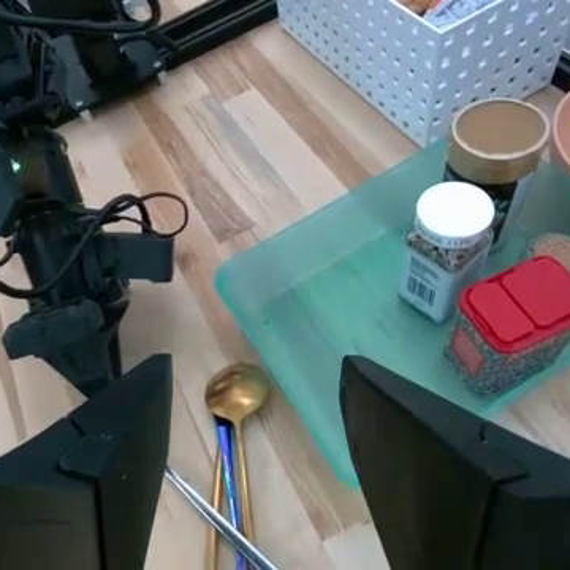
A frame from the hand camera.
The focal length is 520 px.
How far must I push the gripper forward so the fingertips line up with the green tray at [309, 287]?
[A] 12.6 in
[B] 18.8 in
A

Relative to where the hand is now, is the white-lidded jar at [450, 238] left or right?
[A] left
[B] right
B

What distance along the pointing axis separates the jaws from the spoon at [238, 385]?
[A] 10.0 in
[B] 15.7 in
A

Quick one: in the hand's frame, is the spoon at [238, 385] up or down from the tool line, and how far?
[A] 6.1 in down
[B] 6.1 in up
A

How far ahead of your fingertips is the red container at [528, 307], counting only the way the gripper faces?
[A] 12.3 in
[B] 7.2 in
B

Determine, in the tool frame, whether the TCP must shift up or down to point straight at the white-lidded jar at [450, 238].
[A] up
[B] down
B

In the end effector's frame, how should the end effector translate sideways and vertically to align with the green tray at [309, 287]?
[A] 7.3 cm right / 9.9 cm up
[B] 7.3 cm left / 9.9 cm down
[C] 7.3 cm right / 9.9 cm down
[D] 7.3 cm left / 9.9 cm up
C

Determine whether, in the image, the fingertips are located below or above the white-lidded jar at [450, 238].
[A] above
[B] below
B

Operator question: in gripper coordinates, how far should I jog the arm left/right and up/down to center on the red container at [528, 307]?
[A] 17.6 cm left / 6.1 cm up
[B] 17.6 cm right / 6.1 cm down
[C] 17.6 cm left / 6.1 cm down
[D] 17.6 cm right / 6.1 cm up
B

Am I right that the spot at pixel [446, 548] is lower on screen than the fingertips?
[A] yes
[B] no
A

